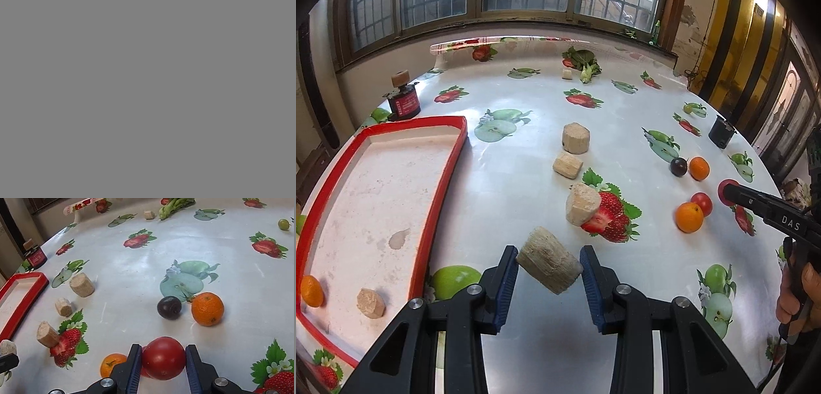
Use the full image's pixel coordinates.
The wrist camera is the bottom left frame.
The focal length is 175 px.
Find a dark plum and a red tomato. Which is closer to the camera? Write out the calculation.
Dark plum: pixel (169, 307), depth ≈ 19.8 cm
Red tomato: pixel (164, 358), depth ≈ 11.1 cm
Comparison: 11.1 < 19.8
Closer: red tomato
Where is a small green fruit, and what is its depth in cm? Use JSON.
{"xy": [283, 225], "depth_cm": 29.2}
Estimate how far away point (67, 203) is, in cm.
138.4
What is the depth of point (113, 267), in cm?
31.1
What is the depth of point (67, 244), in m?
0.48
